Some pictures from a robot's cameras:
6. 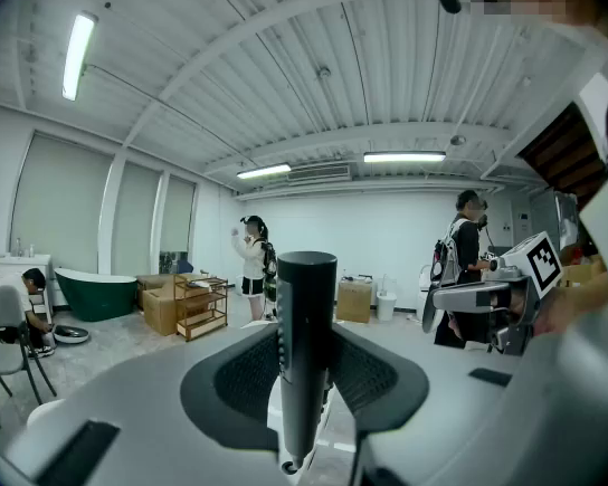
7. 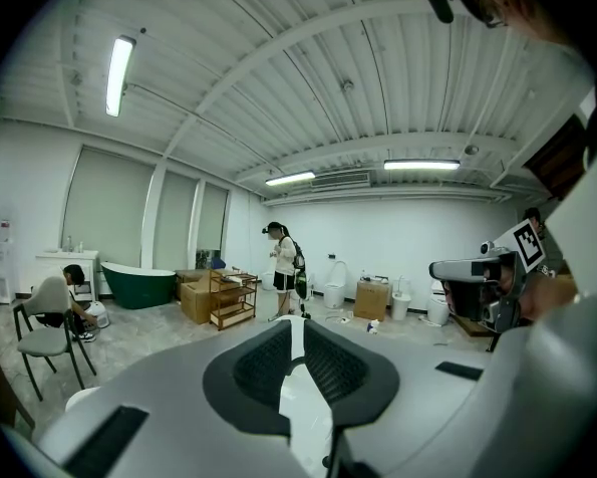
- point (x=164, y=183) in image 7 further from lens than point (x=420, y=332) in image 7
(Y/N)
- Y
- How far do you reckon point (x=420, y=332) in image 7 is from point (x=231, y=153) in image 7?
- 4.72 m
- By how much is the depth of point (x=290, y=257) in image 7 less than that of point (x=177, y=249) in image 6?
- 1.23 m
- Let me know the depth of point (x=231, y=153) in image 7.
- 2.67 m
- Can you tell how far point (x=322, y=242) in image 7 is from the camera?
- 3.94 m
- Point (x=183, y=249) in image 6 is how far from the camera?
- 3.36 m
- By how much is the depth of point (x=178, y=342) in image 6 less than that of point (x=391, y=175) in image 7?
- 1.41 m
